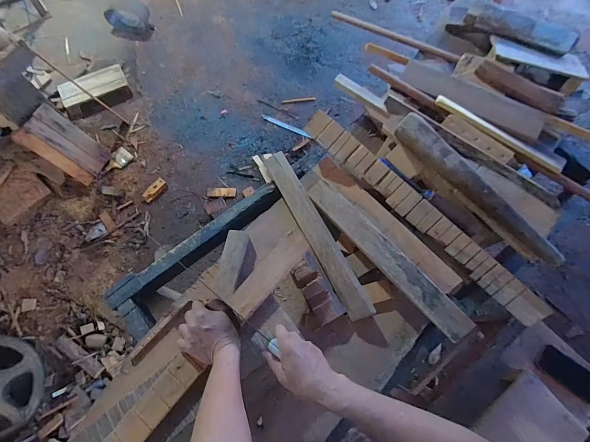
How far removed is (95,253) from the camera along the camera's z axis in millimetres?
1331

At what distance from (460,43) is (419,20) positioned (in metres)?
1.263

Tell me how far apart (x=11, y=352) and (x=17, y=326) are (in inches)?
3.96

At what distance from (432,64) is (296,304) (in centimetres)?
76.3

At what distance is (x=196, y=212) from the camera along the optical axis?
1451 millimetres

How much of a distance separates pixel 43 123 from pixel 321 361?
1490 millimetres

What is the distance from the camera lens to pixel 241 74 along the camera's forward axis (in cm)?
173.5

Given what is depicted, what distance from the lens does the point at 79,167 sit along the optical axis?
1383 millimetres

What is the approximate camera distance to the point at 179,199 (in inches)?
57.26

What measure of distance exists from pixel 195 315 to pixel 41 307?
114.4 centimetres

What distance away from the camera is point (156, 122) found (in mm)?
1596

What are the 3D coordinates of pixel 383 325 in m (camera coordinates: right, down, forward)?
(0.179, 0.216, 0.662)

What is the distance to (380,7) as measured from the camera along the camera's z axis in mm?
1963

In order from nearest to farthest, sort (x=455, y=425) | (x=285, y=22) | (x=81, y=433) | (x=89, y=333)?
(x=455, y=425), (x=81, y=433), (x=89, y=333), (x=285, y=22)

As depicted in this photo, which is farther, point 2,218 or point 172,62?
point 172,62

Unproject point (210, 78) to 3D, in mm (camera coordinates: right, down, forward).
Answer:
(-466, -770, 1710)

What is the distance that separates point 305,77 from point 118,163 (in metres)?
1.074

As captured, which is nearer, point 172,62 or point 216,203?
point 216,203

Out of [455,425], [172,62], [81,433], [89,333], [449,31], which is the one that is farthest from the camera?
[172,62]

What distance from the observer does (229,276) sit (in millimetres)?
651

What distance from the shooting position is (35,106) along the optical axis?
1.261 metres

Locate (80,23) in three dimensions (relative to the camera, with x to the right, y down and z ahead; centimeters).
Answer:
(-125.7, -114.8, 179.8)

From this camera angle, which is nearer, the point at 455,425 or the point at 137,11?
the point at 455,425
